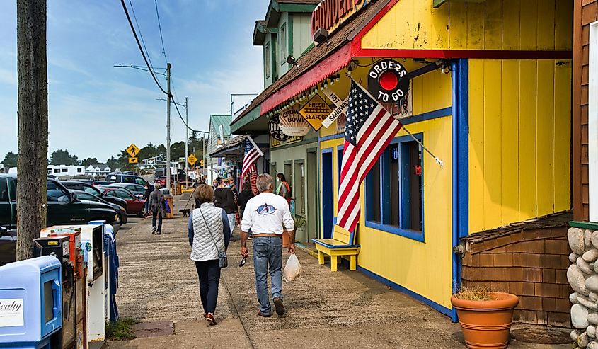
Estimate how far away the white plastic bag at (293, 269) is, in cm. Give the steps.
Edges: (295, 253), (285, 282)
Actual size ≈ 38.6 cm
Apparent size = √((295 − 285)² + (282 − 253)²) = 31 px
Focal length ≈ 660 px
Distance = focal length × actual size / apparent size = 660 × 38.6 / 31 = 821.8 cm
